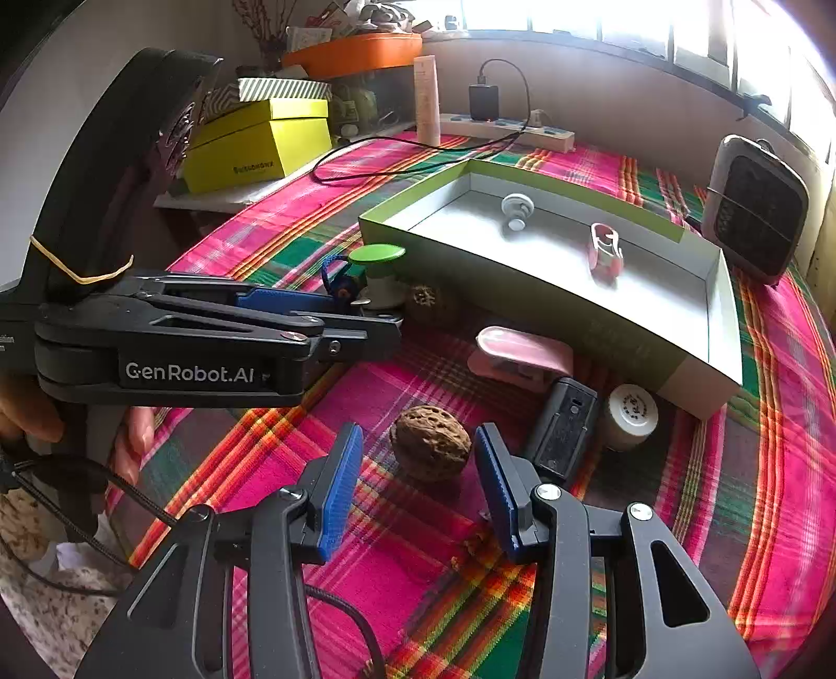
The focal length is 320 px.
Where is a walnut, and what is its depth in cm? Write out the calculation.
Location: (431, 444)
Opposite edges: (420, 405), (442, 479)
Apparent span = √((442 − 420)² + (479 − 405)²) = 77 px
Real span ≈ 2.9 cm
Distance = focal length × real span / apparent span = 320 × 2.9 / 77 = 12.1 cm
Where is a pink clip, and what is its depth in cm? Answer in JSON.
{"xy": [605, 253], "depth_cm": 18.4}
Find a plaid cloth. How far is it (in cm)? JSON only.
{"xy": [216, 458], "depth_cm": 13.7}
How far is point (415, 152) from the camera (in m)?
0.390
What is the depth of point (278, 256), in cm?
24.9
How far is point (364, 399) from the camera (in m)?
0.153
